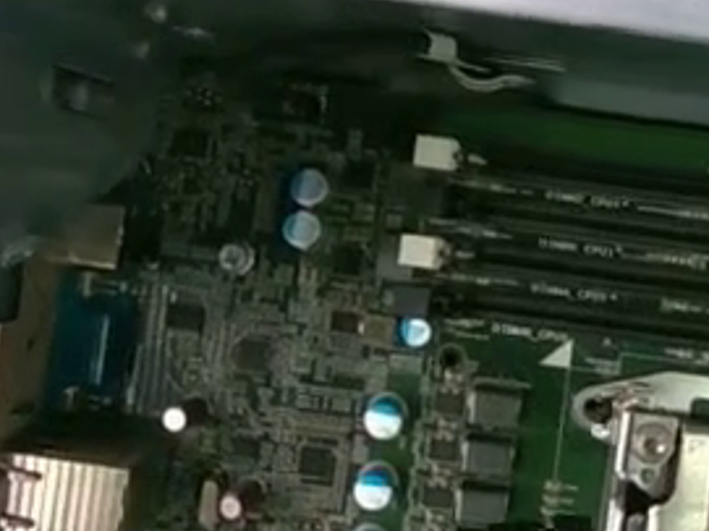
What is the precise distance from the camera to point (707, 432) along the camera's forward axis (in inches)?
8.47

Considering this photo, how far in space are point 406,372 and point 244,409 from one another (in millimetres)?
36

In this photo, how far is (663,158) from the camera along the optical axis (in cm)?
21.9

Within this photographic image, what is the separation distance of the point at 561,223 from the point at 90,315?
0.335ft

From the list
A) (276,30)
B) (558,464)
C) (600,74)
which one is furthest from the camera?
(558,464)

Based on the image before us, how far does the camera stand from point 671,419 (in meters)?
0.217

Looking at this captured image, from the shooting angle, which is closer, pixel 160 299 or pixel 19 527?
pixel 19 527

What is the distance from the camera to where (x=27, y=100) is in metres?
0.138

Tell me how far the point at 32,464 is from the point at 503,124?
0.379 ft

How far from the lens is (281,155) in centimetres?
23.0

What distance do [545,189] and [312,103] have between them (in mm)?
54

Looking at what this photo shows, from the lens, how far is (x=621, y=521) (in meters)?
0.221

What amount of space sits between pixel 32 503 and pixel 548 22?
0.165 metres

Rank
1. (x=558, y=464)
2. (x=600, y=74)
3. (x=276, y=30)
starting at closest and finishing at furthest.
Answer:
(x=276, y=30) → (x=600, y=74) → (x=558, y=464)

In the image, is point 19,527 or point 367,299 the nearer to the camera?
point 19,527

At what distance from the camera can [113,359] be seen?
9.19 inches

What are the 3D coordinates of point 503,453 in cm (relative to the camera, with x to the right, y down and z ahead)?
(3.2, 3.9, 22.2)

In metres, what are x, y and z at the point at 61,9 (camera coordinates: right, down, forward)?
(-0.038, -0.033, 0.137)

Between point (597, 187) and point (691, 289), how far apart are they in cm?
3.0

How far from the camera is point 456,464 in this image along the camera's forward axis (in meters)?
0.228

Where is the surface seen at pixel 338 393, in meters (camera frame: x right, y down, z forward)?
(-0.003, 0.027, 0.232)

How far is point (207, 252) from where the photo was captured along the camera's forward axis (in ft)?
0.766
